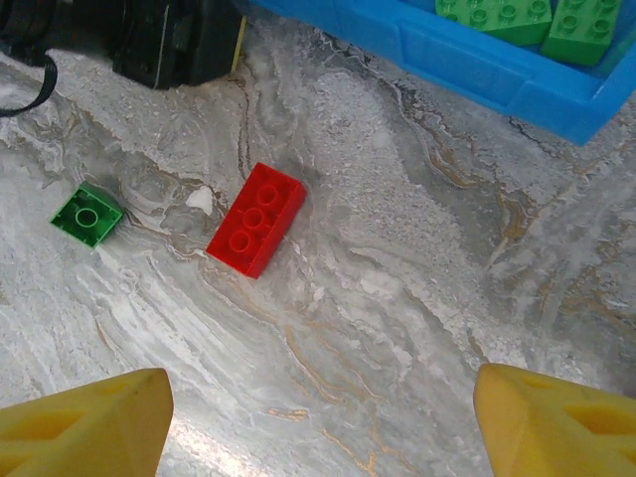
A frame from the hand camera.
Q: Suppose something hits the small green brick at (86, 214) on the side opposite the red brick at (256, 219). Does the small green brick at (86, 214) move right or left in the image?
A: right
Q: Is it wrong to say the small green brick at (86, 214) isn't to the left of the red brick at (256, 219)?
A: yes
